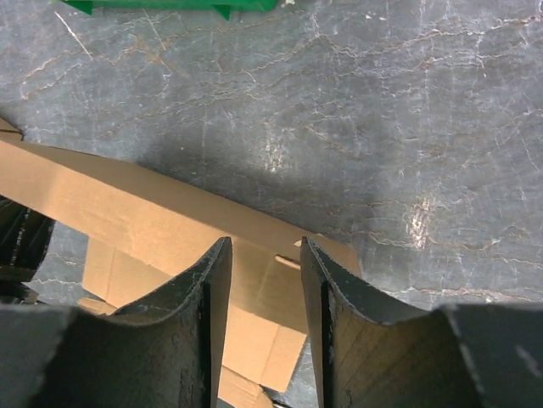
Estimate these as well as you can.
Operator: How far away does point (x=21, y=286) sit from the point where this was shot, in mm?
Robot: Approximately 229 mm.
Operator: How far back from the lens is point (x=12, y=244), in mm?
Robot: Its depth is about 225 mm.
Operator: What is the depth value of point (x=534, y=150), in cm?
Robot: Depth: 22.4 cm.
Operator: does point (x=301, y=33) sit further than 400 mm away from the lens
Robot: no
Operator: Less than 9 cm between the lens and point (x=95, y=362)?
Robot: yes
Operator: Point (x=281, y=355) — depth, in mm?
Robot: That's 302 mm.
